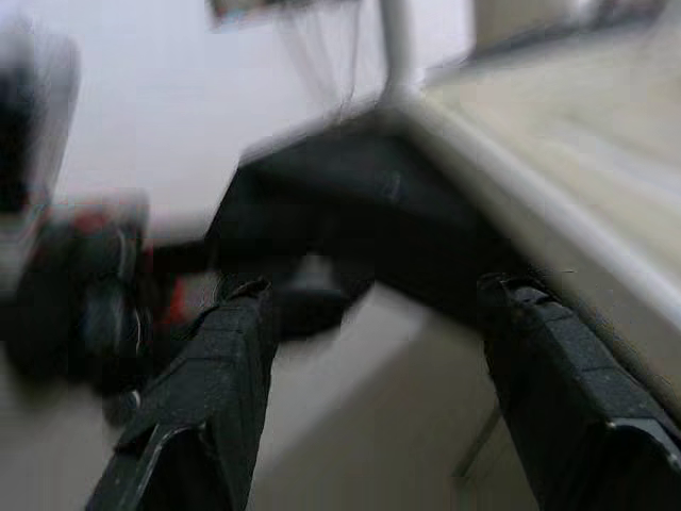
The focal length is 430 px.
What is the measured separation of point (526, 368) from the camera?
0.257 feet

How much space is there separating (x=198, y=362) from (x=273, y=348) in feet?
0.102

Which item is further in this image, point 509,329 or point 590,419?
point 509,329

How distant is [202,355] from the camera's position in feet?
0.238

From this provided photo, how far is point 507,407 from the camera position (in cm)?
8.8

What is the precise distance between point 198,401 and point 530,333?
0.189 ft

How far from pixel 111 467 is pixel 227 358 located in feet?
0.071

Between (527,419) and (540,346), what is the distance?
0.016 metres

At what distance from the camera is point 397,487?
826 millimetres

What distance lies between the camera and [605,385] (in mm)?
63

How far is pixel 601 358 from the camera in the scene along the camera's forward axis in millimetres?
68

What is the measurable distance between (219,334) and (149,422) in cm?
1.9

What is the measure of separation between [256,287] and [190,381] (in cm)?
3.4

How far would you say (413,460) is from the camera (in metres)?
0.841

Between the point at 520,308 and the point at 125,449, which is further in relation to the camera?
the point at 520,308

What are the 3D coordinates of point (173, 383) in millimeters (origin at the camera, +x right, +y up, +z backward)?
(-26, -21, -67)

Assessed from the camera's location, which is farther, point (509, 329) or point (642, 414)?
point (509, 329)

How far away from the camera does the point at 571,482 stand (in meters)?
0.066

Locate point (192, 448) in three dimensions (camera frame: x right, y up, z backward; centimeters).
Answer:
(-2.1, -2.8, -6.0)

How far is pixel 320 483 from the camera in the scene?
83.9 cm

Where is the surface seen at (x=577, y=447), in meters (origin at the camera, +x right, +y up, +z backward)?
(0.036, -0.029, -0.064)
